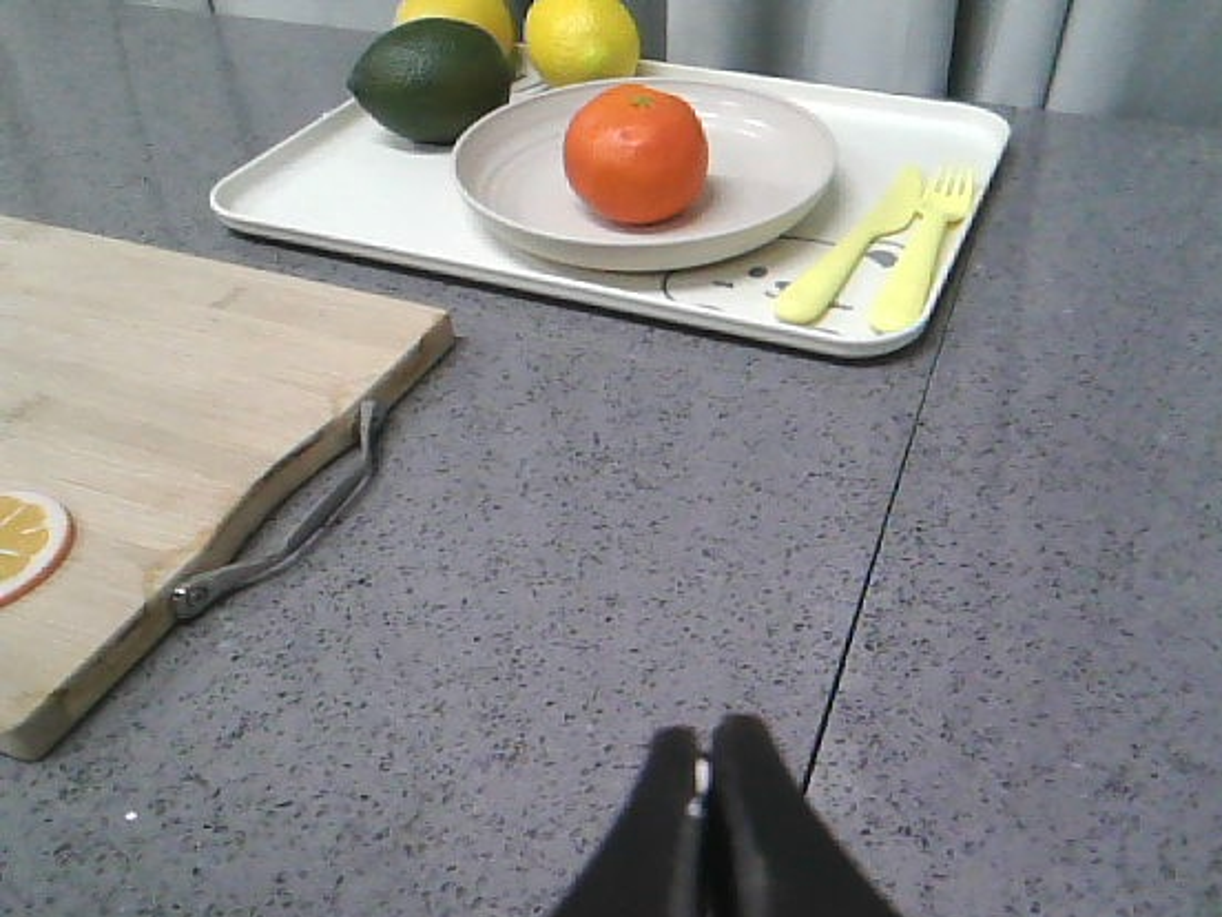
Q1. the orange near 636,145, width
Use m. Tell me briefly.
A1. Close to 0.070 m.

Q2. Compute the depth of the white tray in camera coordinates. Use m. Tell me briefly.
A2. Estimated at 0.598 m.

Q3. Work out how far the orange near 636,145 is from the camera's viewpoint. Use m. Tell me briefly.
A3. Maybe 0.516 m.

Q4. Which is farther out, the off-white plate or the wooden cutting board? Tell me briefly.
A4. The off-white plate is the more distant one.

